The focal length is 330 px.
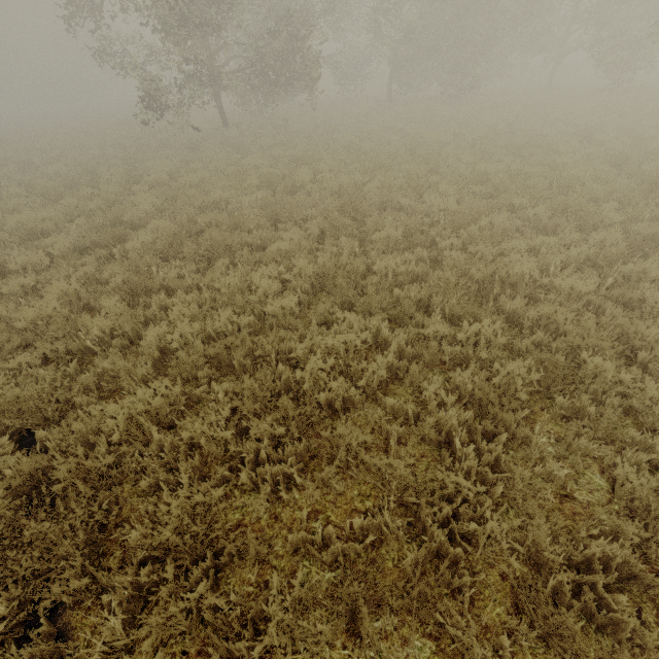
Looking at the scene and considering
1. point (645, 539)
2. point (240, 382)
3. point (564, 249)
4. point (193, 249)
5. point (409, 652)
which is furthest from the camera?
point (193, 249)

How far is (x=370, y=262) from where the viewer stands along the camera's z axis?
21.5ft

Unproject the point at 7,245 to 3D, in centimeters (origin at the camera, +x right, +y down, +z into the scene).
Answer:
(-806, -210, 825)

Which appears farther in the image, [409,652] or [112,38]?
[112,38]

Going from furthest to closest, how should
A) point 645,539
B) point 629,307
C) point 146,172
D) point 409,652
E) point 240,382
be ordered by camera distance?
1. point 146,172
2. point 629,307
3. point 240,382
4. point 645,539
5. point 409,652

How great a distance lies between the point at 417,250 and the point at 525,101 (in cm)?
2268

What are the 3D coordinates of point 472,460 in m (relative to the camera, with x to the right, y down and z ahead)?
(1.34, 1.24, 3.11)

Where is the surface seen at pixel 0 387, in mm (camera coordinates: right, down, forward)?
(-4571, 808, 4578)

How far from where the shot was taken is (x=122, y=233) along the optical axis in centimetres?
774

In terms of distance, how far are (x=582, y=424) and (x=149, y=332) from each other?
5.61 metres

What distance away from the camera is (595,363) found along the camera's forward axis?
3.81m

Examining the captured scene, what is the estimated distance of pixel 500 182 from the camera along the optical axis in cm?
863

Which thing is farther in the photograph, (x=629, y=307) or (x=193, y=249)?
(x=193, y=249)

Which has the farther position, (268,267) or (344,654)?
(268,267)

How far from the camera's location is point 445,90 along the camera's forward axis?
2362cm

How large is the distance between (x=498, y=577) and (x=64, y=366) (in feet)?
18.4

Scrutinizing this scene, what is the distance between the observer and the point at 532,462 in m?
3.16

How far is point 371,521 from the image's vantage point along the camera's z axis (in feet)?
9.63

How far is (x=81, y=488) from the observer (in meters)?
2.94

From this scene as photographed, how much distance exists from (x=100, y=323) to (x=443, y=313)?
17.8ft

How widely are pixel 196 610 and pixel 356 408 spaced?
94.5 inches
